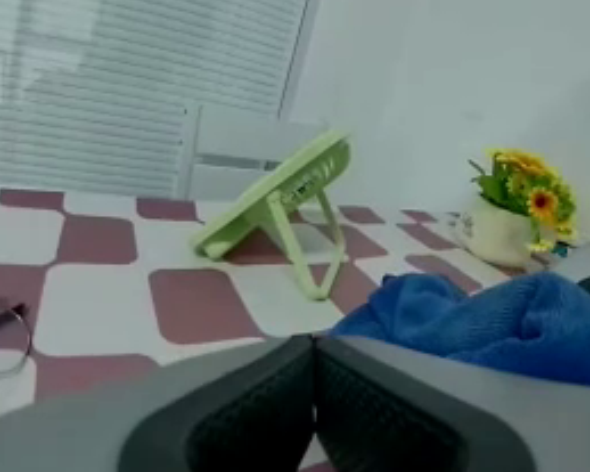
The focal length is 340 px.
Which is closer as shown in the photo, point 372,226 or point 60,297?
point 60,297

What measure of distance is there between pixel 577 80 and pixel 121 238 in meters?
0.69

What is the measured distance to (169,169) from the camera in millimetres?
726

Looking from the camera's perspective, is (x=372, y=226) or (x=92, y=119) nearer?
(x=372, y=226)

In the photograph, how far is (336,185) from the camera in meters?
0.91

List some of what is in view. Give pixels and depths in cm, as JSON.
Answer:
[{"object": "cloth", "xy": [495, 324], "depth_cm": 10.8}]

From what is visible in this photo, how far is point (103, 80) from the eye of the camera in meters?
0.59

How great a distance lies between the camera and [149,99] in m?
0.64

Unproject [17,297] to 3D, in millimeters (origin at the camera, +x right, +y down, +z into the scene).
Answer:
(-173, 45, 186)

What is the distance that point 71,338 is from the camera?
0.18 metres

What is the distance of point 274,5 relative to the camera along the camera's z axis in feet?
2.11

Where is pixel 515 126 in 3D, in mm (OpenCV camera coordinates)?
(408, -189, 539)

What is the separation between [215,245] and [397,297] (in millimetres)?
184

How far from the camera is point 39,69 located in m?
0.53

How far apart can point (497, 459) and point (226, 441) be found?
2.18 inches

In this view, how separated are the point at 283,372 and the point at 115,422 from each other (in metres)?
0.04

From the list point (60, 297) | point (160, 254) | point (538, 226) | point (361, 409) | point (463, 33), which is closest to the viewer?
point (361, 409)

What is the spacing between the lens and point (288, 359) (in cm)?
9.9
